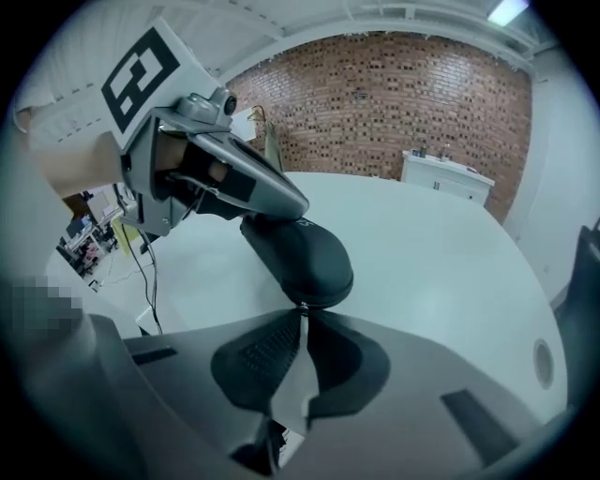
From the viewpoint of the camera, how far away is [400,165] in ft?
4.74

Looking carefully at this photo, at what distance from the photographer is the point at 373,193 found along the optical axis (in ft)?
1.15

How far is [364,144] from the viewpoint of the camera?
152.6cm

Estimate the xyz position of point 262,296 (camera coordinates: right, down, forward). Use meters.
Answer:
(-0.045, 0.063, 0.152)

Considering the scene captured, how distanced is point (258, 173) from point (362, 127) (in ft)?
6.70

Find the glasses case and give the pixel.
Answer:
[300,258]

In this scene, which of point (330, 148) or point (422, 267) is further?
point (330, 148)

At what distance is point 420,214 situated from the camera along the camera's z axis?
0.829 feet

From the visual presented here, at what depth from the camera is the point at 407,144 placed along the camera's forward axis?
126.6 centimetres

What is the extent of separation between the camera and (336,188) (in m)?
0.40

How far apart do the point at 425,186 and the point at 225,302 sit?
1.77 m

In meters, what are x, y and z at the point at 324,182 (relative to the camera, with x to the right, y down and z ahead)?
(0.076, -0.198, 0.455)

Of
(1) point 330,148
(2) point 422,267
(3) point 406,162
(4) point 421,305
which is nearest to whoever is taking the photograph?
(4) point 421,305

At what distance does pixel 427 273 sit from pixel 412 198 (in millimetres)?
270

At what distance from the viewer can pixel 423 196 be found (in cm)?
32.2

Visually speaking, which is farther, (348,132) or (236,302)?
(348,132)

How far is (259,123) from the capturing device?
1.62m

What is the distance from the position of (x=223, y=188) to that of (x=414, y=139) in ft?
6.87
